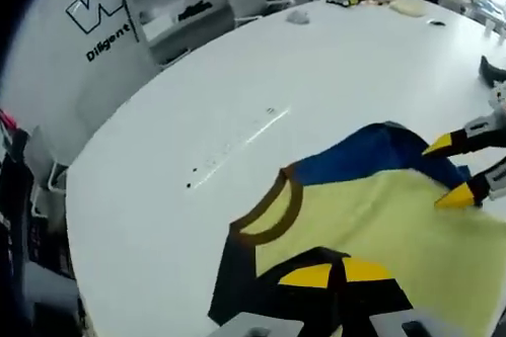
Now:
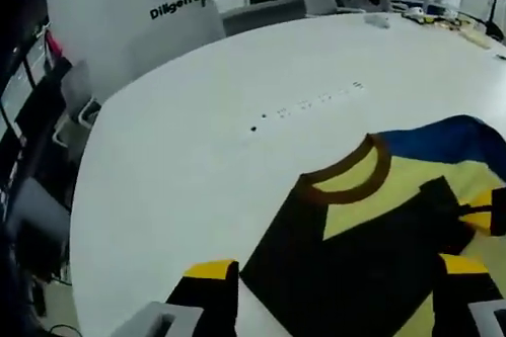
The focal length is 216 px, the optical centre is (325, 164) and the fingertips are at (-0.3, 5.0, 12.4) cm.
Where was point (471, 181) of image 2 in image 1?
[386, 191]
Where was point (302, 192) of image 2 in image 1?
[234, 239]
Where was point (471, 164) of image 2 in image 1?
[384, 174]
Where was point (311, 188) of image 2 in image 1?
[240, 234]
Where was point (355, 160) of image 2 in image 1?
[272, 198]
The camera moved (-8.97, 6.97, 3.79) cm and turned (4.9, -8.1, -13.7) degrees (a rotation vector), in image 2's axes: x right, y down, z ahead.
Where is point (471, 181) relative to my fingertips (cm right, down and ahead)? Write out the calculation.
Same point in image 1: (386, 191)
Lens distortion: too large to triangulate
Depth ≈ 25.7 cm
Right of the camera ≈ 20.8 cm
Down from the camera ≈ 2.4 cm
Offset = (right, down, depth) − fingertips = (20.8, 2.4, 25.7) − (-0.3, 5.0, 12.4) = (21.1, -2.6, 13.3) cm
Between the fingers? no
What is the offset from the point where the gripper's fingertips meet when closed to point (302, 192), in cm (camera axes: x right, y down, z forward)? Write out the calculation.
Same point in image 1: (234, 239)
Lens distortion: too large to triangulate
Depth ≈ 25.5 cm
Right of the camera = (x − centre x) × depth ÷ focal length = (302 − 325) × 25.5 ÷ 216 = -2.7 cm
Down from the camera = (y − centre y) × depth ÷ focal length = (192 − 164) × 25.5 ÷ 216 = 3.3 cm
Offset = (right, down, depth) − fingertips = (-2.7, 3.3, 25.5) − (-0.3, 5.0, 12.4) = (-2.4, -1.7, 13.1) cm
Between the fingers? no
